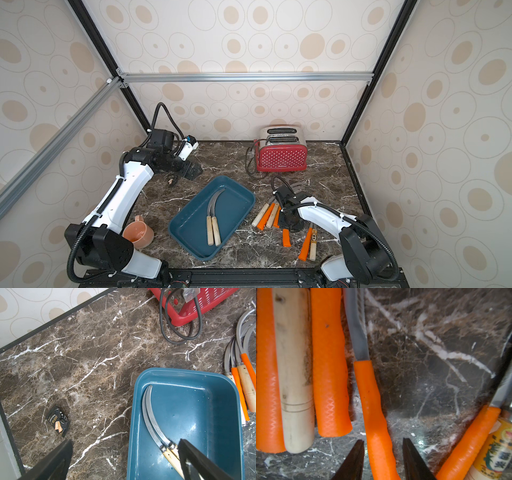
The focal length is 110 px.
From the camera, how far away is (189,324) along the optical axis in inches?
14.22

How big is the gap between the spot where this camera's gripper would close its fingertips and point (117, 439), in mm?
240

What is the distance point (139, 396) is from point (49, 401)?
0.900ft

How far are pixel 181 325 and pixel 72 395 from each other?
401mm

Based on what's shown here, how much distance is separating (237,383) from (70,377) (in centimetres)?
50.3

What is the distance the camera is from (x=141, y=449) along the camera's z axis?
0.302 m

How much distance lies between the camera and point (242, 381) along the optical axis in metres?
0.321

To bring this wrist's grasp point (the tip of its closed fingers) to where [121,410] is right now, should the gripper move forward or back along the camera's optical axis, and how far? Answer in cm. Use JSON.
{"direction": "forward", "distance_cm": 22.8}

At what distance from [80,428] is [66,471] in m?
0.256

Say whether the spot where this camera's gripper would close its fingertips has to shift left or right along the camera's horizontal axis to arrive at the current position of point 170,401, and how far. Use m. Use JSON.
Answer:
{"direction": "right", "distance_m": 0.127}

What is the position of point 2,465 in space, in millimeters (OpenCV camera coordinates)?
(-384, 233, 318)

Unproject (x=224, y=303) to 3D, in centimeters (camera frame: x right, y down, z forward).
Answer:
(32.7, -25.6, 37.1)

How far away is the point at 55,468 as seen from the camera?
71 mm

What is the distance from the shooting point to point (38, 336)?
14.14 inches

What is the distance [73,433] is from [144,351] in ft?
1.051

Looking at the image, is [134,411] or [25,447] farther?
[25,447]

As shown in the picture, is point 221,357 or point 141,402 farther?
point 221,357

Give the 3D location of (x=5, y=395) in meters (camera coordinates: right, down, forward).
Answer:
(-0.390, 0.035, 0.331)

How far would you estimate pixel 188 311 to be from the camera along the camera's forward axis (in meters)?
0.304

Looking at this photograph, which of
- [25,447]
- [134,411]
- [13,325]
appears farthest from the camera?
[13,325]

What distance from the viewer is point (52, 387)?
333 mm

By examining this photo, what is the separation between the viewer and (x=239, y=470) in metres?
0.236

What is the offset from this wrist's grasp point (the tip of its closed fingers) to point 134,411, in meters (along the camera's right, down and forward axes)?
(0.019, 0.011, 0.160)

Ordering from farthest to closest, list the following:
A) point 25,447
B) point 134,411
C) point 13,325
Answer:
1. point 13,325
2. point 25,447
3. point 134,411

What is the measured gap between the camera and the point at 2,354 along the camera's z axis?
1.148 ft

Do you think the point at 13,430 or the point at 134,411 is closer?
the point at 134,411

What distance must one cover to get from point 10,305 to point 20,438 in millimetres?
364
